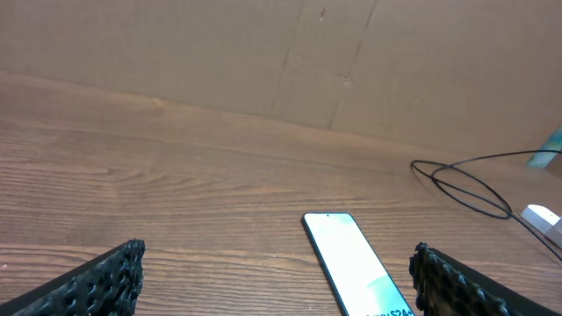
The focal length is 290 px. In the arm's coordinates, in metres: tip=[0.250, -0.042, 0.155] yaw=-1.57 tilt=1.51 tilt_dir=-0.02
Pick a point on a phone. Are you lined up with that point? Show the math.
Phone: pixel (367, 294)
Where the gripper would land if lowered vertically: below the picture
Error right in the picture ~ 0.136 m
Error up in the picture ~ 0.116 m
Picture right, in the arm's axes = (cos(yaw), sin(yaw)) = (cos(-1.57), sin(-1.57)) = (0.001, -1.000)
Picture up, in the arm's axes = (-sin(yaw), cos(yaw)) = (1.000, 0.001)
Move = error right * picture right + error up * picture up = 0.136 * (0.001, -1.000) + 0.116 * (1.000, 0.001) = (0.116, -0.136) m
Goal = tip + move = (0.250, -0.042) + (0.116, -0.136) = (0.366, -0.178) m
Length of the move = sqrt(0.116**2 + (-0.136)**2) = 0.179 m
Lined up (within 0.02 m)? 0.179 >= 0.02, so no
